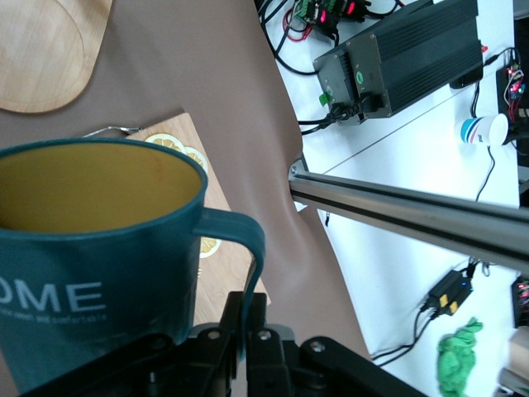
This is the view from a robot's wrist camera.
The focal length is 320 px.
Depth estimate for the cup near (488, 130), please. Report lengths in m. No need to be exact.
The depth is 0.67 meters.

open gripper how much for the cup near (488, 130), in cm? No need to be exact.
Just about 6 centimeters.

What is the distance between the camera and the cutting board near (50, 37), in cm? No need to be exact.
Its depth is about 34 centimeters.

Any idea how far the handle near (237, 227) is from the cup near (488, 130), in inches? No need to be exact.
roughly 30 inches

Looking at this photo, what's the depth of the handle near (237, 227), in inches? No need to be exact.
Its depth is about 4 inches.

